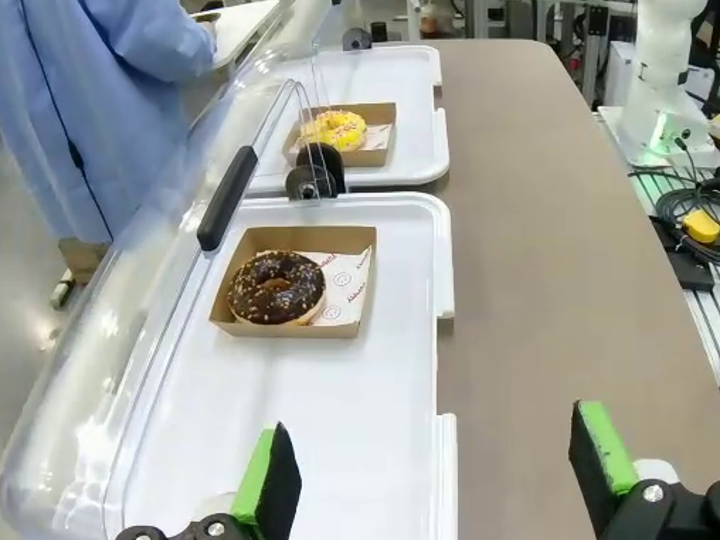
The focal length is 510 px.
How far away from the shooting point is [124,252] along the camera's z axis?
11.98 inches

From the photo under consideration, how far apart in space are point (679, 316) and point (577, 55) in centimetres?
247.3

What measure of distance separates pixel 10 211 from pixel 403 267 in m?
2.756

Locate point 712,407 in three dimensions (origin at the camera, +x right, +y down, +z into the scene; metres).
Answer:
(0.304, 0.119, 0.360)

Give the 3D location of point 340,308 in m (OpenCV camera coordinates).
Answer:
(-0.018, 0.036, 0.484)

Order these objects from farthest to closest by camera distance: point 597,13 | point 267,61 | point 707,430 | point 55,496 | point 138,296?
point 597,13, point 267,61, point 707,430, point 138,296, point 55,496

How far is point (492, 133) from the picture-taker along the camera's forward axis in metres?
0.701

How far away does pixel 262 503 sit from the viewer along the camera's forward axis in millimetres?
109

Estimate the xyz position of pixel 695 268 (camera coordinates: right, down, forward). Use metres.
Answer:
(0.492, -0.003, 0.643)

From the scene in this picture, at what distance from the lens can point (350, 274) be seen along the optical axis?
51.3 cm

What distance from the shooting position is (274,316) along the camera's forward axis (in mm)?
449

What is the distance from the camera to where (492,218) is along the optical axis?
567 mm

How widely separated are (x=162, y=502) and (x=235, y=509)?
316 mm

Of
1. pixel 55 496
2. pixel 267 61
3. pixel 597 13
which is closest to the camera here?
pixel 55 496

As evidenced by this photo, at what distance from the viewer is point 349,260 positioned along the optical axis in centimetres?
52.5

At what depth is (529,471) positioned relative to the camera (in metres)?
0.353

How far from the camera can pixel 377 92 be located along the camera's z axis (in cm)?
81.5

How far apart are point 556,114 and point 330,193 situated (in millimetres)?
406

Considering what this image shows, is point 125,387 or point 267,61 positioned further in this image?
point 267,61

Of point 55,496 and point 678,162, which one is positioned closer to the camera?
point 55,496

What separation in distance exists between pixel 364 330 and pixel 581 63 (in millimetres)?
2381

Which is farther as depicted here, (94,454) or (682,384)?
(682,384)

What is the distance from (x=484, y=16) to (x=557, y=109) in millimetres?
1688
